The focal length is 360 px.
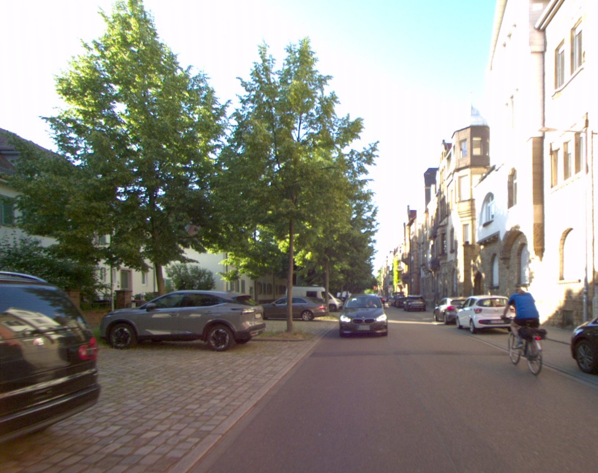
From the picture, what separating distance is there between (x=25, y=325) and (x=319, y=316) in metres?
18.4

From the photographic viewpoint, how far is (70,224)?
15.0 metres

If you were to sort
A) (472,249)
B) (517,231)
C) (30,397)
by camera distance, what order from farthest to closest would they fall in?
(472,249) → (517,231) → (30,397)

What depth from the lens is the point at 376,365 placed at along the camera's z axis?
26.3 ft

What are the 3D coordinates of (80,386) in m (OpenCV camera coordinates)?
(-2.16, 1.53, 3.92)

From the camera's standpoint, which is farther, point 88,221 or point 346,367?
point 88,221

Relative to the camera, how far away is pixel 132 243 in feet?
44.6

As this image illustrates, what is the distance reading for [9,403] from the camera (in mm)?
3235

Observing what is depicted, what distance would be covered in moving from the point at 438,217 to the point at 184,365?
36.8 metres

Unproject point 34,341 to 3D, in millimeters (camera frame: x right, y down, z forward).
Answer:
(-2317, 977, 3628)

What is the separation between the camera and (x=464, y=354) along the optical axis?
9031 mm

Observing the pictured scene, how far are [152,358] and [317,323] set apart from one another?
462 inches

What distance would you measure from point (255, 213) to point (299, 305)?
10.2m

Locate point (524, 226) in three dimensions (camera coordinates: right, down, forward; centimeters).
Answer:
(1059, -58, 1572)

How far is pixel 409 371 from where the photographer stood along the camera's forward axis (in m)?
7.07

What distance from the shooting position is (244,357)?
31.7 ft

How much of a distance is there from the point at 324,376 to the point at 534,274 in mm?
13363

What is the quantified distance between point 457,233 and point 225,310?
25.6 metres

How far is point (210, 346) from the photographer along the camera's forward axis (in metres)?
9.81

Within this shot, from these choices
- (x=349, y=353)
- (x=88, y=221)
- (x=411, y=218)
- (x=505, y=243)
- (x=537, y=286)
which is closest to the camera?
(x=349, y=353)

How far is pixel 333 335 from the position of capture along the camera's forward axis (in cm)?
1458

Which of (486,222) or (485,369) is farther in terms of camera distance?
(486,222)

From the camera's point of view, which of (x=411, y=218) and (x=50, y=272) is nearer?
(x=50, y=272)
